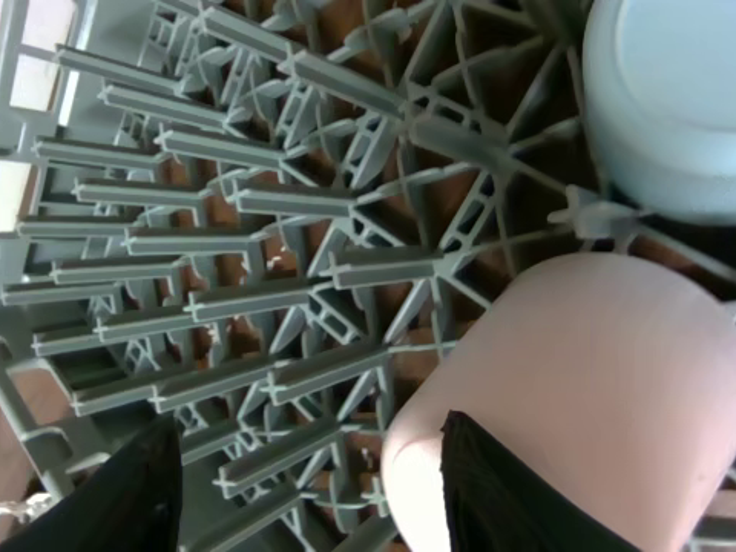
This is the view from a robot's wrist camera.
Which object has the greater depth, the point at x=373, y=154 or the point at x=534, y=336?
The point at x=373, y=154
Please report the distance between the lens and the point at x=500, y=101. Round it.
Approx. 0.21 metres
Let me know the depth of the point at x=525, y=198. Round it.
Approx. 0.21 metres
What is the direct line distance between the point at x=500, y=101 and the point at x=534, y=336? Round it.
Approx. 0.12 metres
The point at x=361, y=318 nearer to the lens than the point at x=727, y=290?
No
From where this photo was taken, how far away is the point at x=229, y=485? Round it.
Approx. 0.20 metres
